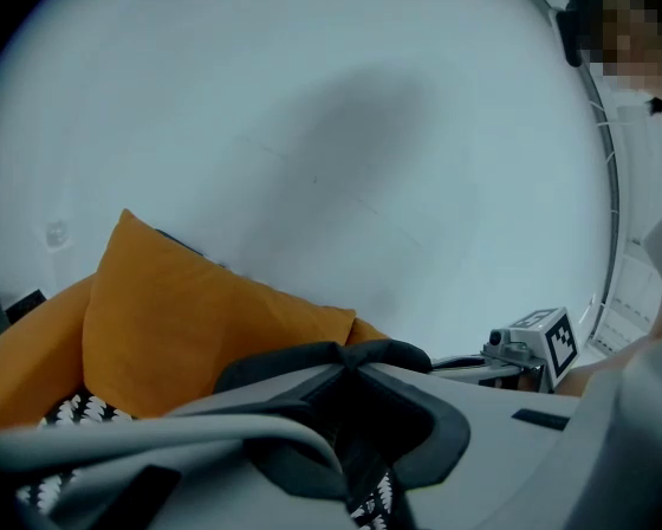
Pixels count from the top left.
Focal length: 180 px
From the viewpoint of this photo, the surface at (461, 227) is seventeen inches away.
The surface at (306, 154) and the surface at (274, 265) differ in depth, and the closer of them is the surface at (306, 154).
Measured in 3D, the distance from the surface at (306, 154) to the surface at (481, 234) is twenty-one inches.
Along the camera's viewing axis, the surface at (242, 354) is ten inches out.
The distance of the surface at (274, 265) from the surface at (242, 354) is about nine inches.
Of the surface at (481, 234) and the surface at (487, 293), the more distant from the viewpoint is the surface at (487, 293).
